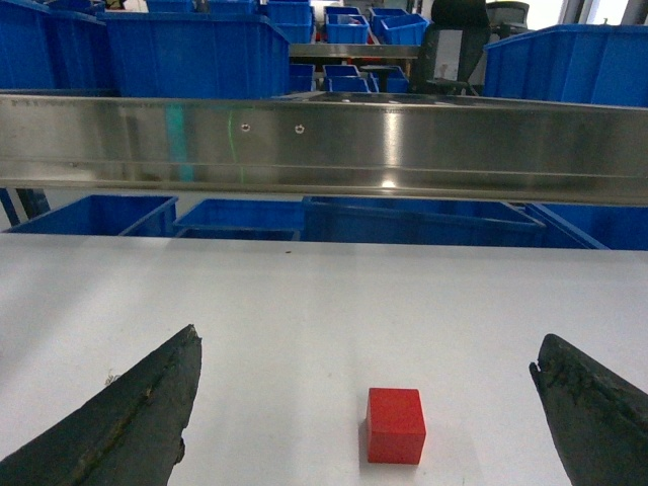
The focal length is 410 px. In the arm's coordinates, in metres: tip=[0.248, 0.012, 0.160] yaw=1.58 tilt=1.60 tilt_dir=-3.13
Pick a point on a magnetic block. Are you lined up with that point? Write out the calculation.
Magnetic block: at (396, 424)
Where the gripper would land, going straight down: below the picture
Gap right in the picture ≈ 0.032 m
Gap up in the picture ≈ 0.099 m
Picture right, in the arm's axes = (cos(yaw), sin(yaw)) = (cos(1.58), sin(1.58)) = (-0.009, 1.000)
Picture up, in the arm's axes = (-sin(yaw), cos(yaw)) = (-1.000, -0.009)
Move = gap right × picture right + gap up × picture up = 0.032 × (-0.009, 1.000) + 0.099 × (-1.000, -0.009) = (-0.099, 0.031) m
Target = tip + move = (0.248, 0.012) + (-0.099, 0.031) = (0.149, 0.043) m
Length of the move = √((-0.099)² + 0.031²) = 0.104 m
Lined up (within 0.02 m)? 0.104 ≥ 0.02, so no
